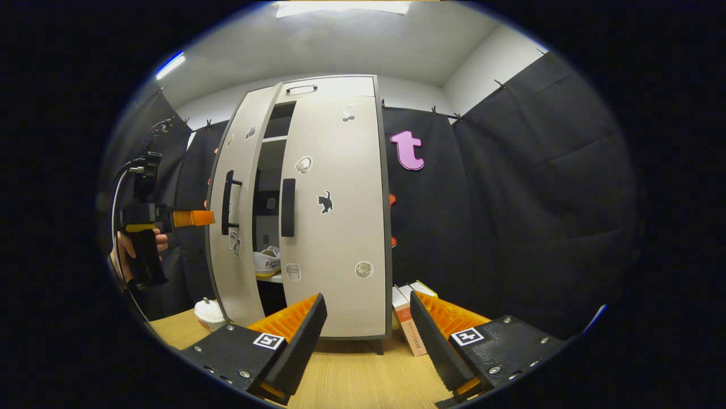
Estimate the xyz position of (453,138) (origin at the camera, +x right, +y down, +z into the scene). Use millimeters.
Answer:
(613, -551, 1051)

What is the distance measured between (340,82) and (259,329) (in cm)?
77.4

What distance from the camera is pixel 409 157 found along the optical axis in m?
1.02

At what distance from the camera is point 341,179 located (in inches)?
17.89

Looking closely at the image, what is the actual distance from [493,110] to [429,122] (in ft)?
1.58

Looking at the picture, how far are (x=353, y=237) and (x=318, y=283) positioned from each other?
16.0cm

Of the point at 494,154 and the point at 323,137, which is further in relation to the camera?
the point at 494,154

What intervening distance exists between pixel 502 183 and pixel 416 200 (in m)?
0.52

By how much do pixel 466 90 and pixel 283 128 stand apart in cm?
197.9

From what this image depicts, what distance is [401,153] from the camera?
3.365 ft

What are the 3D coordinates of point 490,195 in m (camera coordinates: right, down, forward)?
(0.708, -0.086, 0.839)

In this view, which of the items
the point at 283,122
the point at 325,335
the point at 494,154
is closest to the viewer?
the point at 325,335

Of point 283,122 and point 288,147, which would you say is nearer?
point 288,147

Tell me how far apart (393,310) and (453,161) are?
3.317 feet

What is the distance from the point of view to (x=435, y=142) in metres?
1.05

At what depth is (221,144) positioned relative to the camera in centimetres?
44.5

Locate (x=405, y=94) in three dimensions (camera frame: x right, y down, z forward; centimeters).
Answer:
(46.4, -146.6, 162.8)

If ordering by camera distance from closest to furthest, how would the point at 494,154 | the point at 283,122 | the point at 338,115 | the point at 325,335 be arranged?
the point at 325,335 < the point at 338,115 < the point at 283,122 < the point at 494,154

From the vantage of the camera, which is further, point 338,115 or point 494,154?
point 494,154

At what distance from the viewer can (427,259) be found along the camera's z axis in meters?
0.92

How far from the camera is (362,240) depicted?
0.44 m

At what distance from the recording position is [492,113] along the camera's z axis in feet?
2.43

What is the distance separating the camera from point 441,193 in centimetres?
98.6
